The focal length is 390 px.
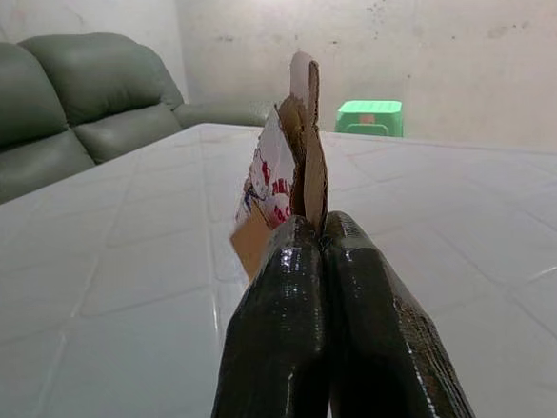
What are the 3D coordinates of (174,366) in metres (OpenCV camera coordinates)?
(-0.066, 0.099, 0.246)

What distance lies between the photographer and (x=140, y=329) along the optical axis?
27.6cm

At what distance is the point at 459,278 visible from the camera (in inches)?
12.06

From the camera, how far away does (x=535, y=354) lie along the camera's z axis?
0.234 metres

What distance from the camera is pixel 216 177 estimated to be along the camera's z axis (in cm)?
56.6

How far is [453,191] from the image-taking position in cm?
46.1

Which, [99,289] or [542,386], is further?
[99,289]

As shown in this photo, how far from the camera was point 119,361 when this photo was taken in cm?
25.2

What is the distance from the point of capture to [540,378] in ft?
0.717

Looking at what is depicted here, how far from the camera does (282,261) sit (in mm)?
71

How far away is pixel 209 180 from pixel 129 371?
344mm

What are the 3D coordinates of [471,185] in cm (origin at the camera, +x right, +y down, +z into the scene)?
(23.9, -3.0, 47.5)

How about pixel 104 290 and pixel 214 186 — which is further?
pixel 214 186

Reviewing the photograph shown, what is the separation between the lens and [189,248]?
1.237 feet

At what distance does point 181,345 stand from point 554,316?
0.831 feet

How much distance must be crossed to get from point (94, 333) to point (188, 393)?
96 mm

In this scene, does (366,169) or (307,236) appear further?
(366,169)

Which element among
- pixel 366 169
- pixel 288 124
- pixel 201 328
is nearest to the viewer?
pixel 288 124

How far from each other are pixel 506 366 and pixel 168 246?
295 mm

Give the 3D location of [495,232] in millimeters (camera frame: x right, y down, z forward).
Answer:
(207, 23, 368)

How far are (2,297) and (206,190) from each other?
0.842 ft

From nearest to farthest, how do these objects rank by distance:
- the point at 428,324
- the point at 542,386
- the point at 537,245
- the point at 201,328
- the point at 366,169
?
1. the point at 428,324
2. the point at 542,386
3. the point at 201,328
4. the point at 537,245
5. the point at 366,169

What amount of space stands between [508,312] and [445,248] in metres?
0.090
